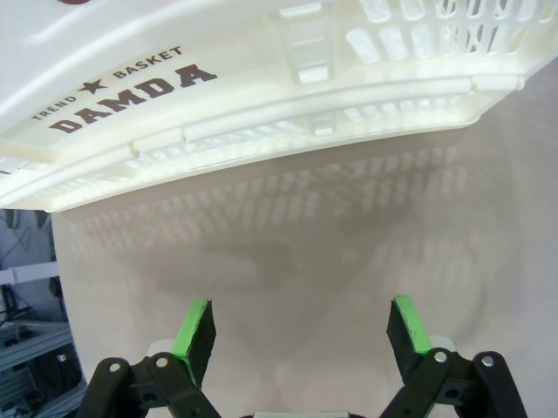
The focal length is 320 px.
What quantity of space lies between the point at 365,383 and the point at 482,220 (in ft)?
0.48

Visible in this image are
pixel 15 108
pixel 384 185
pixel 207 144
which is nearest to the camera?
pixel 15 108

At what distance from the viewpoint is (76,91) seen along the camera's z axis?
85mm

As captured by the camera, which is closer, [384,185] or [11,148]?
[11,148]

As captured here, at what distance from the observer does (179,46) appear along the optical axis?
3.08 inches

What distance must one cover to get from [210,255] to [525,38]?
226mm

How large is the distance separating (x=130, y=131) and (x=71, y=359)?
4.559 feet

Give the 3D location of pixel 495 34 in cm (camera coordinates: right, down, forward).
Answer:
(7.8, -6.5, 8.0)

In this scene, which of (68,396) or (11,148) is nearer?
(11,148)

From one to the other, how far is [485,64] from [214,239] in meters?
0.20

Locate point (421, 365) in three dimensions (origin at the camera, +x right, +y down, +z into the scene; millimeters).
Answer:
(45, 47, 84)

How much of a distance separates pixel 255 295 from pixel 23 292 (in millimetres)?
1840

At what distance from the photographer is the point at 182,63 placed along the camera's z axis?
0.09 meters

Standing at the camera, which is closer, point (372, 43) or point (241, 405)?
point (372, 43)

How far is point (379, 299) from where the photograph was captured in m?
0.20

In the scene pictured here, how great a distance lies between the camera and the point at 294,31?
0.260ft

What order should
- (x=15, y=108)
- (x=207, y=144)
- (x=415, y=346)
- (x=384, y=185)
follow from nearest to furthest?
(x=15, y=108) → (x=415, y=346) → (x=207, y=144) → (x=384, y=185)

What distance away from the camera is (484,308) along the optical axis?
0.621 ft

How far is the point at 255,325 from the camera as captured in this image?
0.22 metres

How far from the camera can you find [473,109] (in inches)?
6.41

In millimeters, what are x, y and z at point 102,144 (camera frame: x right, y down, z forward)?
(-84, -33, 133)

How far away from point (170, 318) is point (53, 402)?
1.20m

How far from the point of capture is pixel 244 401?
22.1 cm
